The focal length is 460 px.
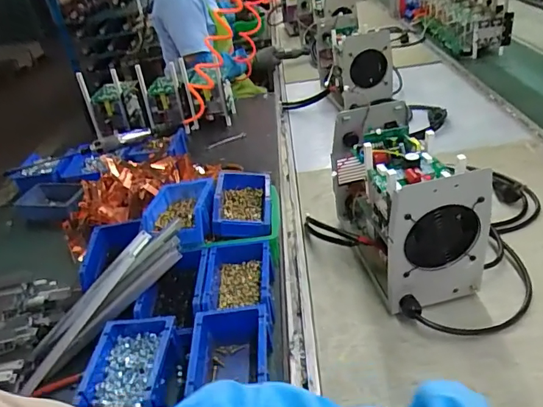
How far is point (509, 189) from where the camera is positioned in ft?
2.98

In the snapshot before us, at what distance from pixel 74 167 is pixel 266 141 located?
1.727 ft

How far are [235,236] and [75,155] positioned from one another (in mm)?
640

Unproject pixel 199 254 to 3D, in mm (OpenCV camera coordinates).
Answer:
(-122, 86, 788)

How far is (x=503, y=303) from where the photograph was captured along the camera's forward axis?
0.71m

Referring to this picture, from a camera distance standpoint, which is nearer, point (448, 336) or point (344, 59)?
point (448, 336)

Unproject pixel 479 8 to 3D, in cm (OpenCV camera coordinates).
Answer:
(80.9, -75.6, 175.2)

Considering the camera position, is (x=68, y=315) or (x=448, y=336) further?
(x=68, y=315)

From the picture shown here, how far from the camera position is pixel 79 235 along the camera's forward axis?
3.292 feet

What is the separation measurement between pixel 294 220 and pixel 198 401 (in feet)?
2.31

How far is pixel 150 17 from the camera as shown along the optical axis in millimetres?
2424

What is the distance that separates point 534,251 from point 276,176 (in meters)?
0.63

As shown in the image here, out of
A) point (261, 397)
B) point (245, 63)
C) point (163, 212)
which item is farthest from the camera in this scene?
point (245, 63)

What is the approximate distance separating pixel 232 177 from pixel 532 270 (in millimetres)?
571

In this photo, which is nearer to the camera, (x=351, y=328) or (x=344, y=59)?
(x=351, y=328)

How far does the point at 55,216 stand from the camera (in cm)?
109.1

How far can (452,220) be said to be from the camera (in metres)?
0.62

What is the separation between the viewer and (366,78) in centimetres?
134.6

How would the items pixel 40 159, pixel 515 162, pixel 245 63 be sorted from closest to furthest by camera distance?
1. pixel 515 162
2. pixel 40 159
3. pixel 245 63

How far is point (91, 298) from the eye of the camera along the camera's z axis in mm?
751

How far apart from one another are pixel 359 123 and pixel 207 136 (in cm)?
69.6

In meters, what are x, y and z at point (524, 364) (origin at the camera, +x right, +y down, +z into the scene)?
(0.340, 0.216, 0.605)

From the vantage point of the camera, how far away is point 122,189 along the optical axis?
1.02 metres
